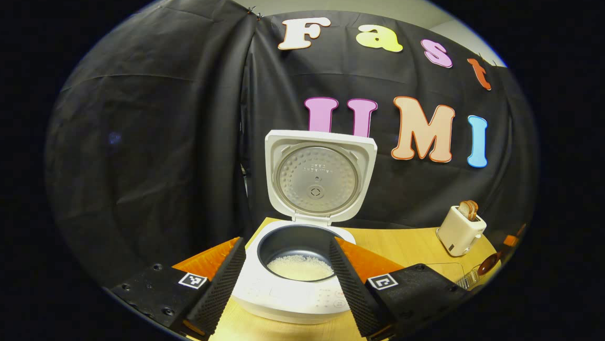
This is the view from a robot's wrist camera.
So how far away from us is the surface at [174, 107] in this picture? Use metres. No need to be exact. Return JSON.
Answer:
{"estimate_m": 0.37}
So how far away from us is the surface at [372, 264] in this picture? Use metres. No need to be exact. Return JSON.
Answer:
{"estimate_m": 0.09}
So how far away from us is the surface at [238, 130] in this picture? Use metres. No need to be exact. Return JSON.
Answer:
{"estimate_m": 0.65}
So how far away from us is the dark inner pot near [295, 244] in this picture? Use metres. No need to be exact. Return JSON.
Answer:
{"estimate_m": 0.40}
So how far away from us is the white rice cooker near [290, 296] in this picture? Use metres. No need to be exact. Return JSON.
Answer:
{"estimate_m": 0.18}
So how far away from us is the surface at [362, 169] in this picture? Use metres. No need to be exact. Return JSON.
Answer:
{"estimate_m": 0.31}
